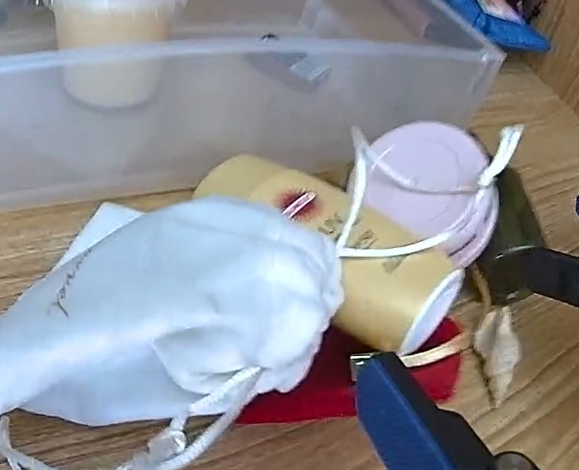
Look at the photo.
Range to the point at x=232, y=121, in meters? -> 0.195 meters
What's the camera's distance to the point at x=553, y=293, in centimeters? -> 19.2 centimeters
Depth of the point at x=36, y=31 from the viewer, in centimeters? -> 26.5 centimeters
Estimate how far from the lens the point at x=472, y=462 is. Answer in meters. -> 0.077 meters
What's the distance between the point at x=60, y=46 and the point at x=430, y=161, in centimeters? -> 16.9 centimeters
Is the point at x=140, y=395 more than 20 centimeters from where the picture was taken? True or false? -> false
